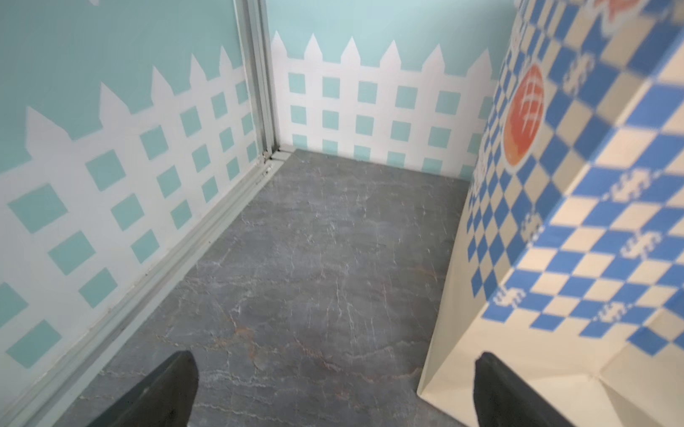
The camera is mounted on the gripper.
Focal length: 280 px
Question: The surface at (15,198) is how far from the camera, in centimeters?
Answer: 20.6cm

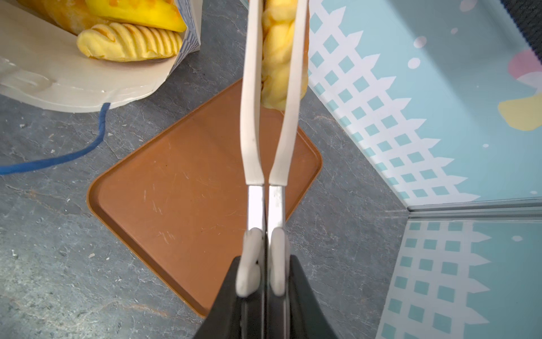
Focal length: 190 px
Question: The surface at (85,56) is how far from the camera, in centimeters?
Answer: 25.1cm

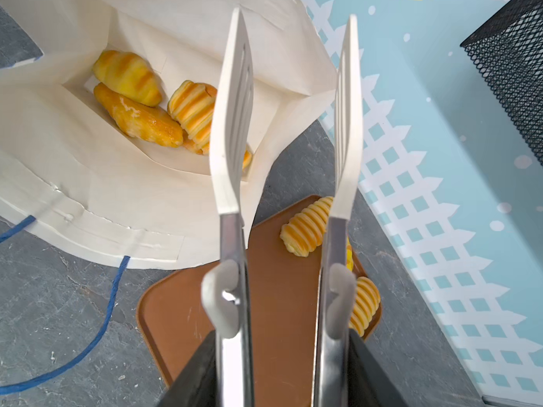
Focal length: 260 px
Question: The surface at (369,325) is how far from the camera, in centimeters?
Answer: 49.7cm

